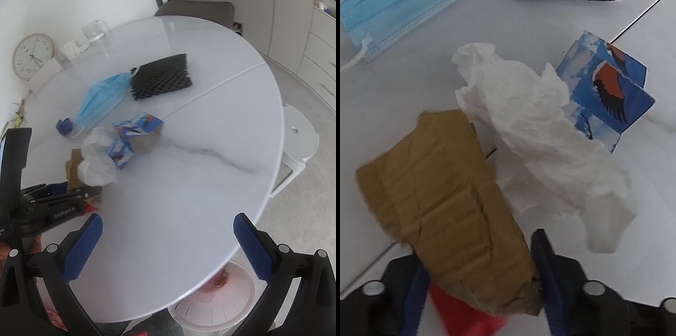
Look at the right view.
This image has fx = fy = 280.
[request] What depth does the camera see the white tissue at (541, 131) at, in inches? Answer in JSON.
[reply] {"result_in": 3.5}
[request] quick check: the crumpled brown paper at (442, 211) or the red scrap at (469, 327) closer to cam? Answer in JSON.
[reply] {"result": "crumpled brown paper"}
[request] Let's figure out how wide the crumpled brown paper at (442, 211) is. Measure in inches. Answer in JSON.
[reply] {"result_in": 1.4}
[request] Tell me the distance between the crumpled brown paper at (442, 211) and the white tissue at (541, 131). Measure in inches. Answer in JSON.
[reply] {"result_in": 1.6}
